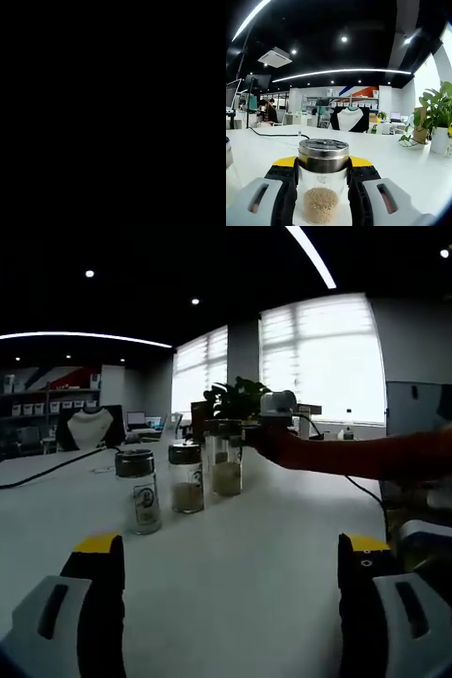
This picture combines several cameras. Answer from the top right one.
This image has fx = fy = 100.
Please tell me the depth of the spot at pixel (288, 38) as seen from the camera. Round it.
Maybe 1.99 meters.
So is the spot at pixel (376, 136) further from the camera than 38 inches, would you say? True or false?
false
